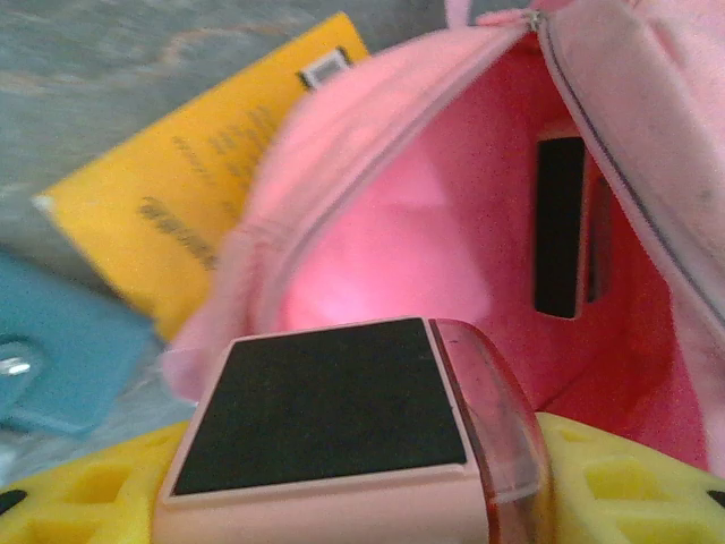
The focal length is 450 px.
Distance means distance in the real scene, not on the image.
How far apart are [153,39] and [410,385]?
0.823ft

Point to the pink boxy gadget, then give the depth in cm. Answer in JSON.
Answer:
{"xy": [323, 408], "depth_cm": 7.5}

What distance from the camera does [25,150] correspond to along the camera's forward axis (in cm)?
21.9

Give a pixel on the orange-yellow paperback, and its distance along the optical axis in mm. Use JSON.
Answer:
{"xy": [170, 204], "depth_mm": 242}

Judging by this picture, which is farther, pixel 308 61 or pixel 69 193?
pixel 308 61

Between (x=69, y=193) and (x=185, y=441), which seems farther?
(x=69, y=193)

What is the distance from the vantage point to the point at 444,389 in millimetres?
77

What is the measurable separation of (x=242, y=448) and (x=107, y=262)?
198 millimetres

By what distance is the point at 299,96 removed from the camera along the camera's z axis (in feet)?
0.891

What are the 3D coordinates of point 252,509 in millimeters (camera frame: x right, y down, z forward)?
(-14, 33, 61)

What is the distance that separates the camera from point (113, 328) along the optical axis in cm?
22.3

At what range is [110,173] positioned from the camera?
8.93 inches

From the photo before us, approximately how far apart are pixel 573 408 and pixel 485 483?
317 millimetres

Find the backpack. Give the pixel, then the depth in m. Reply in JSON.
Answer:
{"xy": [453, 215], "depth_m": 0.267}

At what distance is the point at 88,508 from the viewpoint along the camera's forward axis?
61mm

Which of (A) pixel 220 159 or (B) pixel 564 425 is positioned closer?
(B) pixel 564 425

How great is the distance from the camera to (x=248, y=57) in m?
0.267

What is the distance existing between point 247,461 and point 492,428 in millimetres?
38

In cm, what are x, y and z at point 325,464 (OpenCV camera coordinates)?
(-0.5, 2.8, 6.4)

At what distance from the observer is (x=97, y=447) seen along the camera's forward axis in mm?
249
